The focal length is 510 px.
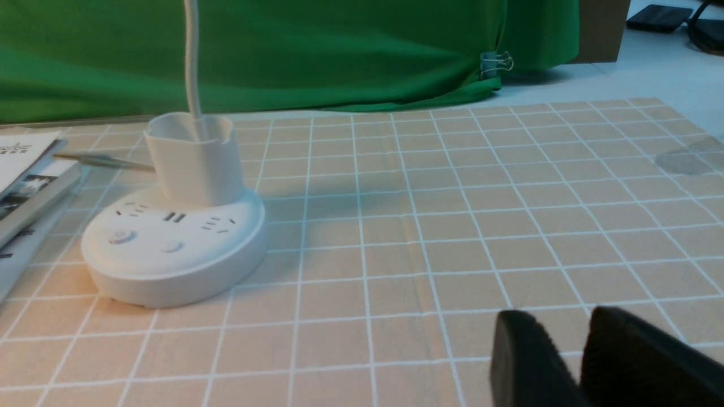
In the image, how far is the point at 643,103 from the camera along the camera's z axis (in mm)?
645

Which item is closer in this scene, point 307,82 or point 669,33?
point 307,82

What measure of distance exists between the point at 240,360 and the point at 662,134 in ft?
1.672

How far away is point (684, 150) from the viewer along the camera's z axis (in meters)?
0.542

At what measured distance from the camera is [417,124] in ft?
1.995

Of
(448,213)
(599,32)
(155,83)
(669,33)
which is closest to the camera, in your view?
(448,213)

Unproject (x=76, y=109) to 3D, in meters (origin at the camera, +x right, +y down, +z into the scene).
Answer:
(-0.351, -0.123, 0.611)

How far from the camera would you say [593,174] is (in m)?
0.503

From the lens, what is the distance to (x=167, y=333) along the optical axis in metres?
0.343

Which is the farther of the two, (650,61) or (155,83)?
(650,61)

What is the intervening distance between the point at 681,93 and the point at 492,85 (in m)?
0.251

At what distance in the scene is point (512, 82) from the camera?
0.714m

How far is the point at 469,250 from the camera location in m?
0.410

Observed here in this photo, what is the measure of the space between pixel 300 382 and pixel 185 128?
0.226 m

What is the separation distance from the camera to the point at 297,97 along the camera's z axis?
0.639m

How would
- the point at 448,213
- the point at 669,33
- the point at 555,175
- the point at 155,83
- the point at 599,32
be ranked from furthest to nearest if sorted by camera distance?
the point at 669,33
the point at 599,32
the point at 155,83
the point at 555,175
the point at 448,213

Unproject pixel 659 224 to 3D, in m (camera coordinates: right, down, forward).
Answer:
(0.241, 0.009, 0.434)

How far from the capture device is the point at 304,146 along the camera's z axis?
1.852ft

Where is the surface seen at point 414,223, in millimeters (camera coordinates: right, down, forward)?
(36, 9, 442)

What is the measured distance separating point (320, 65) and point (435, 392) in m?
0.444

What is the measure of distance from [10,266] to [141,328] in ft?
0.464

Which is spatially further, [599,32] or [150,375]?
[599,32]

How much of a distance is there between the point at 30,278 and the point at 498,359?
0.405m
